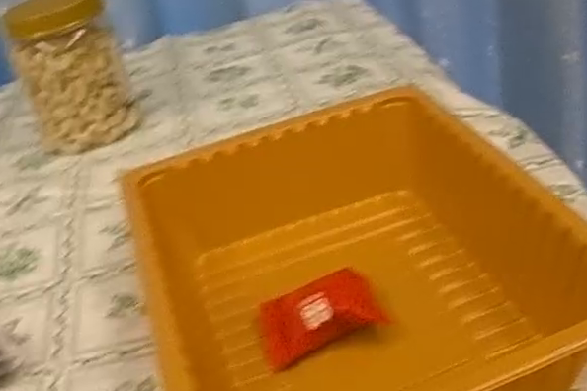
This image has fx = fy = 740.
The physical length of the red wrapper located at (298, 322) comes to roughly 66 millimetres.
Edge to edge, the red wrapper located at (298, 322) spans 33 millimetres.
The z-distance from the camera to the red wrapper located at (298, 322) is 390 millimetres.
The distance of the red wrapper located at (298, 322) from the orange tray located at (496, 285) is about 117 millimetres.
